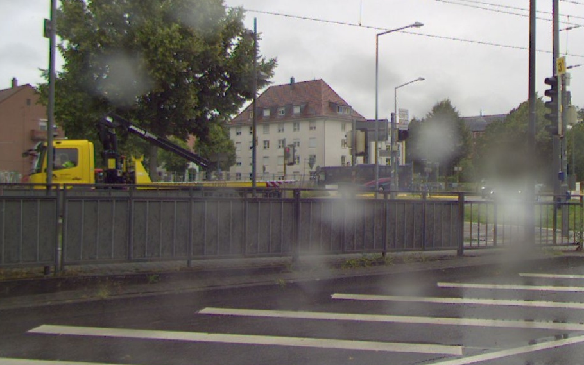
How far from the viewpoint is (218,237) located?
312 inches

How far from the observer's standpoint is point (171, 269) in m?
7.56

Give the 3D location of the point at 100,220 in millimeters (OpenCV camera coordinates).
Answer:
(-2128, 405, 7346)

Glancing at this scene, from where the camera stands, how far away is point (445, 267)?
28.3 ft

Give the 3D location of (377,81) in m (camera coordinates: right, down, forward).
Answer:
(2.86, -3.24, 20.73)

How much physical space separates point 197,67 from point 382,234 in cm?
2598

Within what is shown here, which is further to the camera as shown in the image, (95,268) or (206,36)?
(206,36)

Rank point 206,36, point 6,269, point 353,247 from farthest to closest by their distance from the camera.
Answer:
point 206,36
point 353,247
point 6,269

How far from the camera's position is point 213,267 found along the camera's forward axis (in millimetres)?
7731

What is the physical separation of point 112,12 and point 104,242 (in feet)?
77.1

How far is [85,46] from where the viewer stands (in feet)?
94.6

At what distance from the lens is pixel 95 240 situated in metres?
7.33

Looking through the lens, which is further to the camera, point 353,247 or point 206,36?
point 206,36

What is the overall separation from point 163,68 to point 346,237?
75.9 feet

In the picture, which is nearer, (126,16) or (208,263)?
(208,263)

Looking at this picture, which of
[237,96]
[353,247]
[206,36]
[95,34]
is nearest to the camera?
[353,247]

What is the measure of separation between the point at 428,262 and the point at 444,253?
0.80 metres

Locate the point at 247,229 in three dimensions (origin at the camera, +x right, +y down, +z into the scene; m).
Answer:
(-0.55, 0.57, 8.15)

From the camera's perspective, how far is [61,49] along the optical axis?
32.7 m

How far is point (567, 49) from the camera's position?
14303mm

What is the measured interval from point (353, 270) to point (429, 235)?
1.66m

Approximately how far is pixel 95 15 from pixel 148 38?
10.4ft

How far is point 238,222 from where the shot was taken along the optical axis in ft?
26.5
